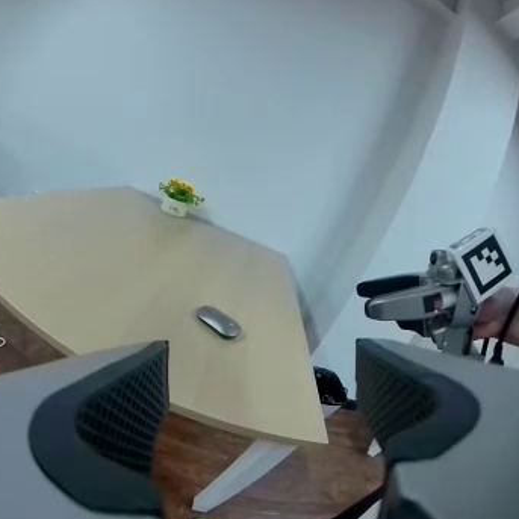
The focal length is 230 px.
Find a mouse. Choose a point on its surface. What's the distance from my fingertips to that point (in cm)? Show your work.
Where the fingertips would meet: pixel (284, 341), depth ≈ 11.0 cm
Mouse: pixel (220, 323), depth ≈ 47.2 cm
Ahead = object depth - fingertip depth = 47.2 - 11.0 = 36.2 cm
Right of the fingertips ≈ -11.3 cm
Down from the fingertips ≈ 13.6 cm
Distance = sqrt(ahead^2 + right^2 + down^2) = sqrt(36.2^2 + (-11.3)^2 + 13.6^2) = 40.3 cm
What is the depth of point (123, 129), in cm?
110.6
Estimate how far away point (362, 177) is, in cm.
117.6
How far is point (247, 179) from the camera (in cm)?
118.0
